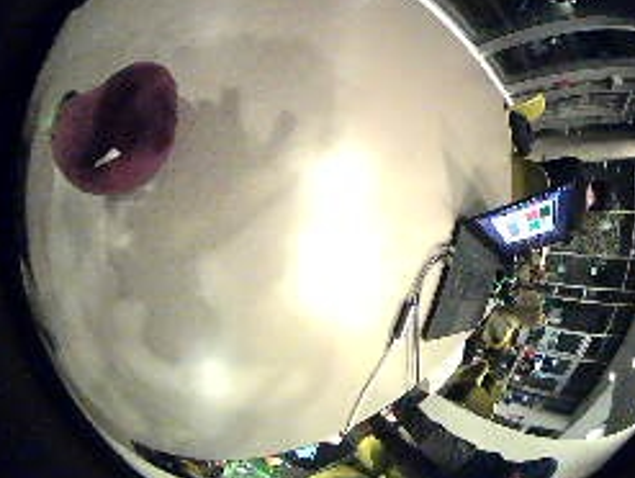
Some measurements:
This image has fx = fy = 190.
- How far away from the viewer does the point at (242,245) sit?
A: 0.13 m B: 0.09 m C: 0.18 m
- C
- For this image, determine the depth of the point at (520,140).
A: 1.42 m B: 0.91 m
- B
- I wonder if the point at (494,247) is further away from the camera than the point at (266,127).
A: No B: Yes
- B
- Tell me the distance between the camera and the point at (286,368).
A: 0.22 m B: 0.13 m
- A
